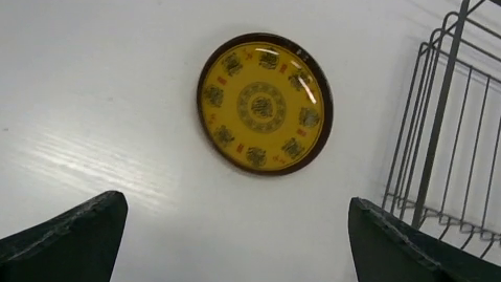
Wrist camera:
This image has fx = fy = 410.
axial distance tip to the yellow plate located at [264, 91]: 253 millimetres
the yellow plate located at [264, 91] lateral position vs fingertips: 18 millimetres right
